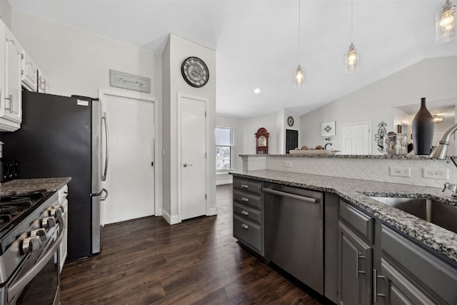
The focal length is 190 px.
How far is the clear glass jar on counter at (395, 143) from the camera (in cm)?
153.3
